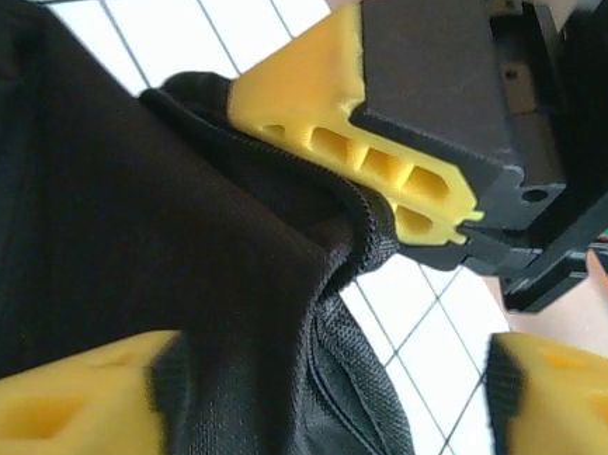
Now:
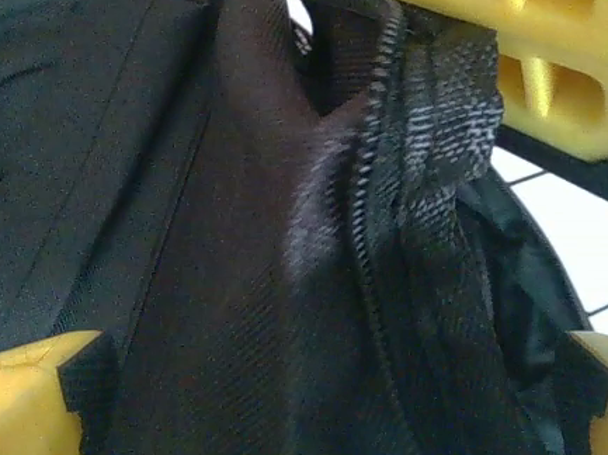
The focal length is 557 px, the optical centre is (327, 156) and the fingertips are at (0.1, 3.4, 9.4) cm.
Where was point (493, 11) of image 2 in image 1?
[382, 185]
